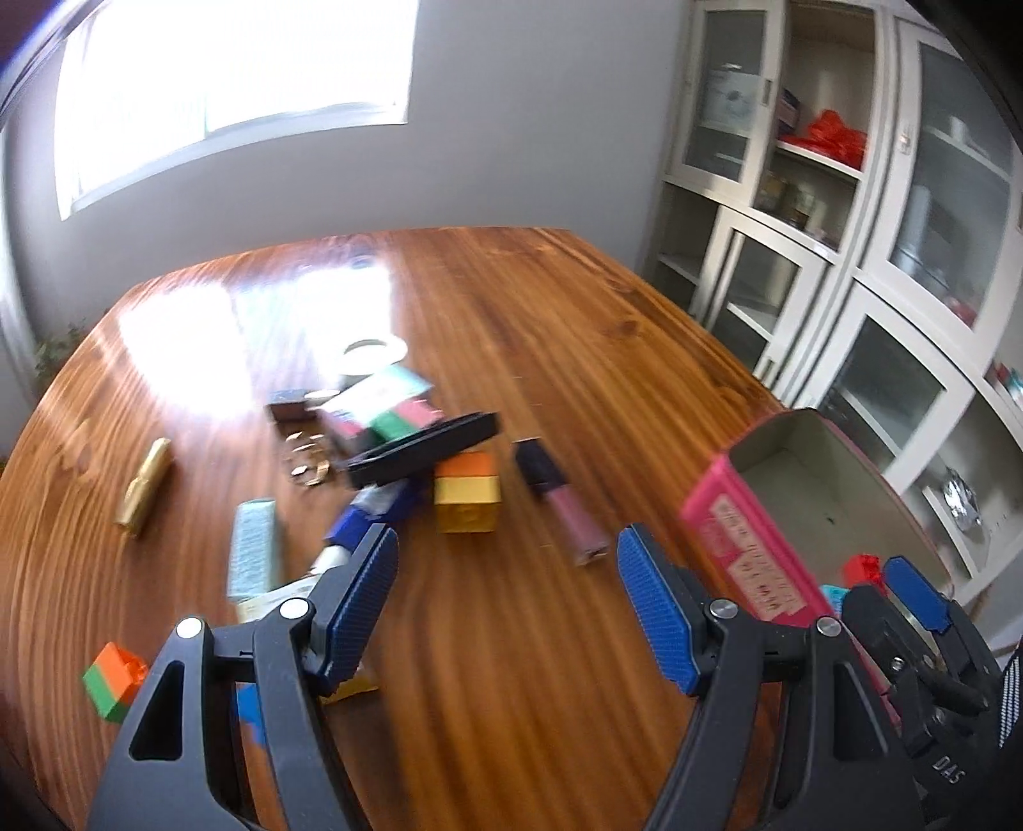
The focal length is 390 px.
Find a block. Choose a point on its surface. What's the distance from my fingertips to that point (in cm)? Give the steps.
Where the fingertips would meet: at (503, 529), depth ≈ 13.1 cm
Block: at (467, 503), depth ≈ 21.6 cm
Forward = object depth - fingertip depth = 21.6 - 13.1 = 8.5 cm
Right of the fingertips ≈ -2.1 cm
Down from the fingertips ≈ 0.8 cm
Total distance = sqrt(forward^2 + right^2 + down^2) = sqrt(8.5^2 + (-2.1)^2 + 0.8^2) = 8.8 cm
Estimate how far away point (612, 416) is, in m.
0.33
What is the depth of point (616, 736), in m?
0.15
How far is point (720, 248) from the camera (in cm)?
108.2
